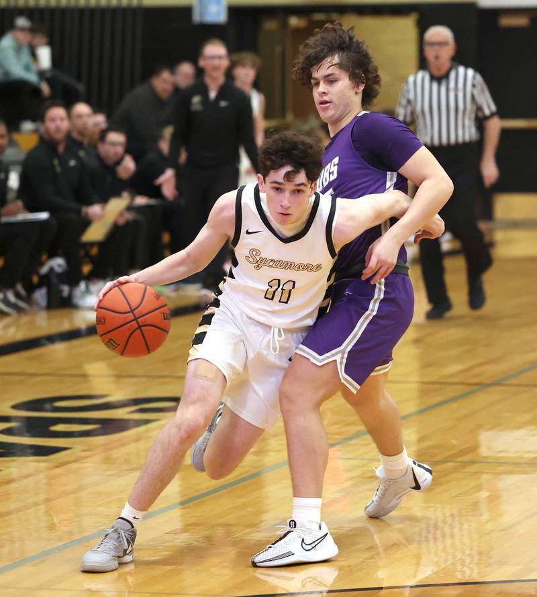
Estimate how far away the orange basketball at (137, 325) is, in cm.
713.7
